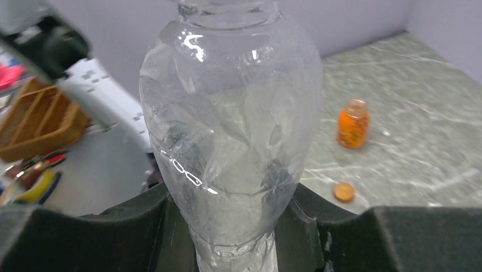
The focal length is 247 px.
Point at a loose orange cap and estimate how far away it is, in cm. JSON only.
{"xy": [342, 192], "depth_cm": 49.8}
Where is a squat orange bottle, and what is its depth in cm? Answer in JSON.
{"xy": [352, 124], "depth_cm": 50.9}
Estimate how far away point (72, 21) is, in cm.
56.5
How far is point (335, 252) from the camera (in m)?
0.049
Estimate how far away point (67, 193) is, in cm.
65.7
